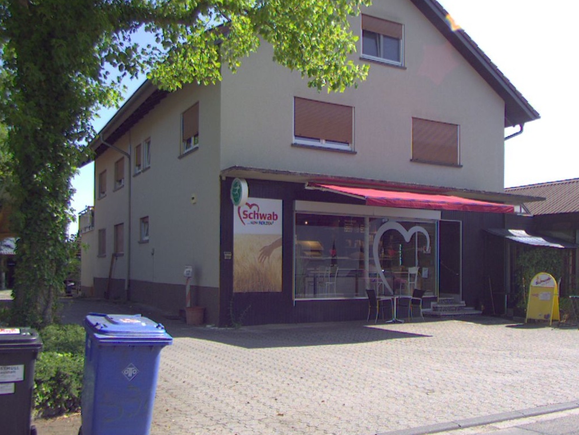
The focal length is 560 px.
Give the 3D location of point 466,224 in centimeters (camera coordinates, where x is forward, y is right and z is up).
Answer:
(1784, 555, -21)

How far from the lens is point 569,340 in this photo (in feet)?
38.9

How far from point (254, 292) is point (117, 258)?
10.7 meters

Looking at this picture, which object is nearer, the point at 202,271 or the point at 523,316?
the point at 202,271

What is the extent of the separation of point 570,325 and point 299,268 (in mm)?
7016

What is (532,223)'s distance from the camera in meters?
19.0

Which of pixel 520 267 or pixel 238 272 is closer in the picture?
pixel 238 272

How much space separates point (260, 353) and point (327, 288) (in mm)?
9155

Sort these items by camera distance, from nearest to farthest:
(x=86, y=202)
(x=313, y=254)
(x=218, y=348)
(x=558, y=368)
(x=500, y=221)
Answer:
1. (x=558, y=368)
2. (x=218, y=348)
3. (x=500, y=221)
4. (x=313, y=254)
5. (x=86, y=202)

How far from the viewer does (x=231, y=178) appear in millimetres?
13632

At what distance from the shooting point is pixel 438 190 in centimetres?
1606

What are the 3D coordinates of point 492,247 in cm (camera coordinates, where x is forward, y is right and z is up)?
(1828, 653, -95)

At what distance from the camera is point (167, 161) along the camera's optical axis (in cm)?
1715

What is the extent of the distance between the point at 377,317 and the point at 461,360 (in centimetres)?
577

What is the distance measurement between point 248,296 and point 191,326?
1677 mm

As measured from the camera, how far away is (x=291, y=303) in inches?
572

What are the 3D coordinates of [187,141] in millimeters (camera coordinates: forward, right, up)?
(16590, -3012, 2114)

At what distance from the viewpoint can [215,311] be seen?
44.5 feet

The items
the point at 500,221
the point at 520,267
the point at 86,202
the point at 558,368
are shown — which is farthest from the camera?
the point at 86,202

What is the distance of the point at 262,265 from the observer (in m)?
14.1

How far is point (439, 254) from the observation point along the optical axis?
1811 cm

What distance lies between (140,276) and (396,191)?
9821 mm

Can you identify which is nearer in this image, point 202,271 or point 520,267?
point 202,271
